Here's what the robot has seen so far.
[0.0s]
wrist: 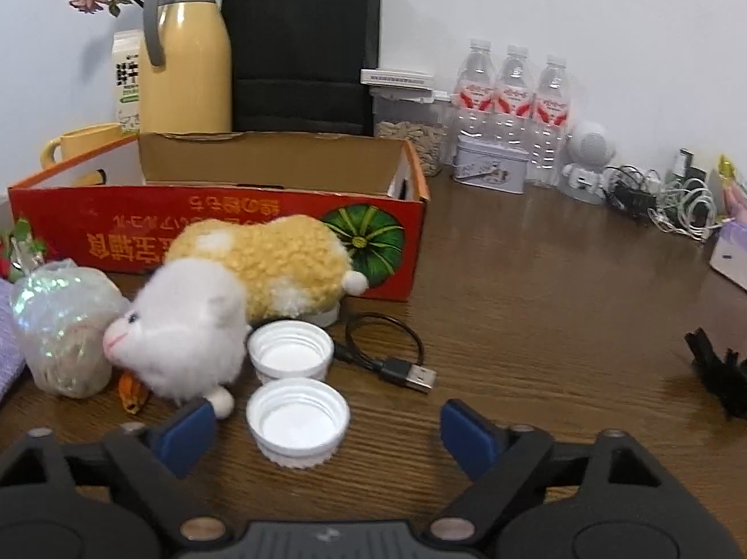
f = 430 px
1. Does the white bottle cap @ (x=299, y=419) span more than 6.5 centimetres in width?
no
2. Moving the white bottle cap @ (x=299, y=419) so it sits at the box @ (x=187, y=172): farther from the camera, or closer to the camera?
farther
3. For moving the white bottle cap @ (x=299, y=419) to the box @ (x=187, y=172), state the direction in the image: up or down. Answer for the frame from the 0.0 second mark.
up
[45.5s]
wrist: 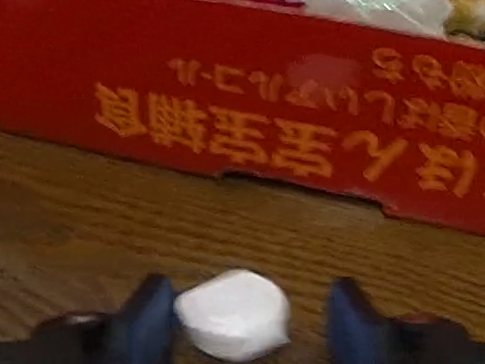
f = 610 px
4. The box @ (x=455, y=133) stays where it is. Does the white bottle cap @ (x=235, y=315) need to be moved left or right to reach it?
right
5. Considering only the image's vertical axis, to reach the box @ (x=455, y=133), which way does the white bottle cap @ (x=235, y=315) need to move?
up
